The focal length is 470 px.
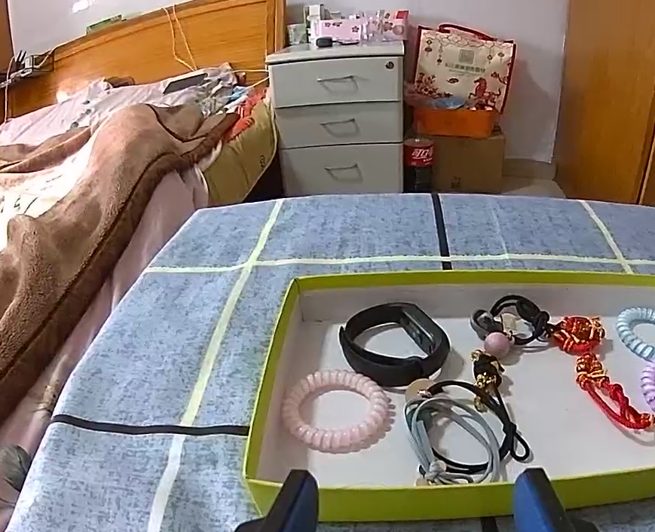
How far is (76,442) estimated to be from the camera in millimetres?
231

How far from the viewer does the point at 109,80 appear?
171.3 centimetres

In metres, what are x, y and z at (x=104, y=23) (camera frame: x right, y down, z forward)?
(-1.009, -1.097, 1.669)

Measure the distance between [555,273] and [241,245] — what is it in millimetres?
262

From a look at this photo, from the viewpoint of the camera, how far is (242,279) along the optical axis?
0.359 meters

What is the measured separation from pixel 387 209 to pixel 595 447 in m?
0.295

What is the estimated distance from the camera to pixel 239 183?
3.937 feet

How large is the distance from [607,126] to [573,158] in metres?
0.325

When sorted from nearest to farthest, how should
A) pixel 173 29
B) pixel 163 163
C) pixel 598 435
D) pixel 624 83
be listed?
pixel 598 435
pixel 163 163
pixel 624 83
pixel 173 29

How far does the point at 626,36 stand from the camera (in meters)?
0.951

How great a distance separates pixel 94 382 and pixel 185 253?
0.159 meters

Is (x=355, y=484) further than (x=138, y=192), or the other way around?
(x=138, y=192)

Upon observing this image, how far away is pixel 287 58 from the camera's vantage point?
1272 millimetres

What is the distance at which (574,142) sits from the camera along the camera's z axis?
144.9 cm

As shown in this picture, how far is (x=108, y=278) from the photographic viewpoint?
2.061ft

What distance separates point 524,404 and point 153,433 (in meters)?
0.206

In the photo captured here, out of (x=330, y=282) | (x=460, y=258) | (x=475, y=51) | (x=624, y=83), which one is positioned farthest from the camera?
(x=475, y=51)

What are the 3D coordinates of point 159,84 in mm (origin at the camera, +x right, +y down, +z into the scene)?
(-636, -686, 1553)

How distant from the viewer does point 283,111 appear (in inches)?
53.63

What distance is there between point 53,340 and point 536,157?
1.814 metres

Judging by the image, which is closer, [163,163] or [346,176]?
[163,163]

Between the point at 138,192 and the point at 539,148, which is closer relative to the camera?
the point at 138,192

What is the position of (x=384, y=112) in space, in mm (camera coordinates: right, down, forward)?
(152, -465, 1337)
